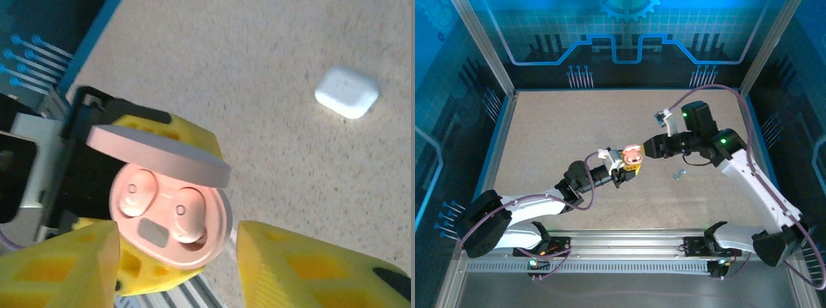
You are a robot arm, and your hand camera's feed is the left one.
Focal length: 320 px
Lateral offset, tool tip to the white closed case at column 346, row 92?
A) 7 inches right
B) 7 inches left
A
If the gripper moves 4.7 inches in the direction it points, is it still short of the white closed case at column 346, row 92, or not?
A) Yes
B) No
A
